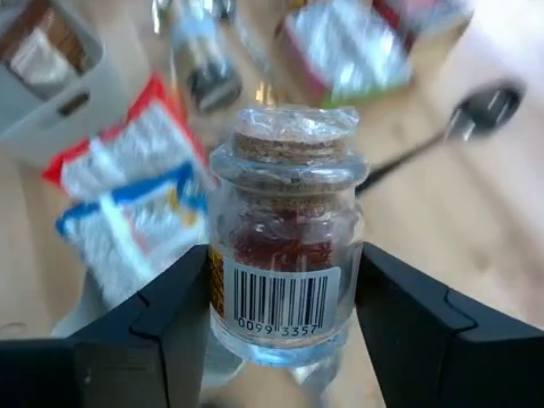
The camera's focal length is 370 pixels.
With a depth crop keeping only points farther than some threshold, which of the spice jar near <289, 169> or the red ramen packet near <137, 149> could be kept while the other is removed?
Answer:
The red ramen packet.
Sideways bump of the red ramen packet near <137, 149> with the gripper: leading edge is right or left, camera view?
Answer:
Left.
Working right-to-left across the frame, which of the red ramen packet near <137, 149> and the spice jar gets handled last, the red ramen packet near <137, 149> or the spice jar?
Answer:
The red ramen packet.
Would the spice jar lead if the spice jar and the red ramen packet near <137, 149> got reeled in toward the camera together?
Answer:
Yes.
